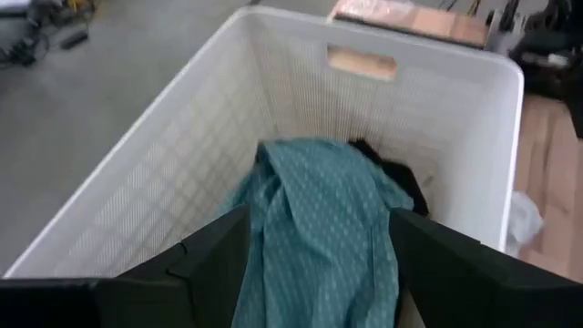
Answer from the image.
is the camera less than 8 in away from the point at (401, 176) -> No
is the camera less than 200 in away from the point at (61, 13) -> Yes
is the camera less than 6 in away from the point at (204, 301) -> Yes
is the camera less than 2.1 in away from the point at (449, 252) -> No
